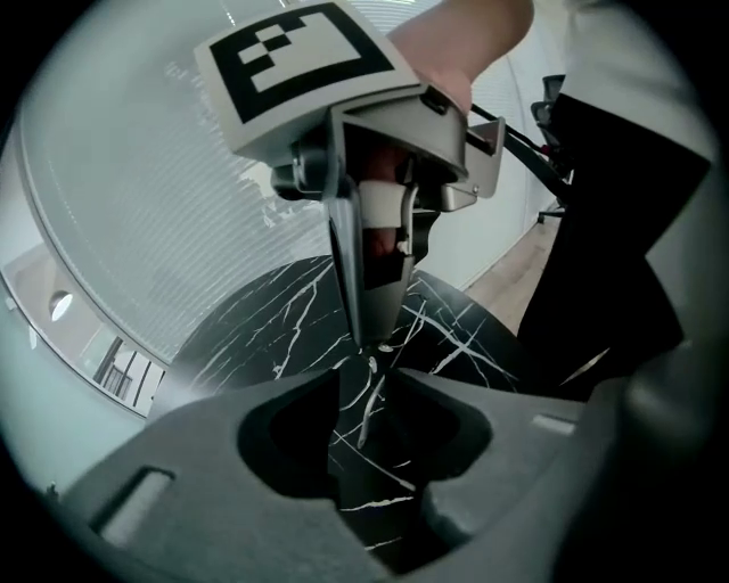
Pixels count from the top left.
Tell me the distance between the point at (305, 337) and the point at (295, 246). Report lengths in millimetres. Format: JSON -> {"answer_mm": 398}
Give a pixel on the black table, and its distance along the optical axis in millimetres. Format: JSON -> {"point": [263, 320], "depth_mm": 286}
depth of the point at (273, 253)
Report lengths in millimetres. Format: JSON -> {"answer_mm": 509}
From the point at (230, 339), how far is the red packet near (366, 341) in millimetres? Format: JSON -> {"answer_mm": null}
